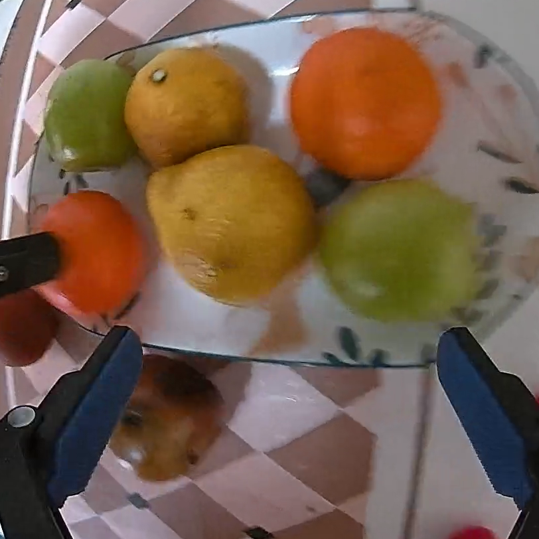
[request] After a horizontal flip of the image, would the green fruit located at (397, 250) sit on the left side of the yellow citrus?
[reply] yes
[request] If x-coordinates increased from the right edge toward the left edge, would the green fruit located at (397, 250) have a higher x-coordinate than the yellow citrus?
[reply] no
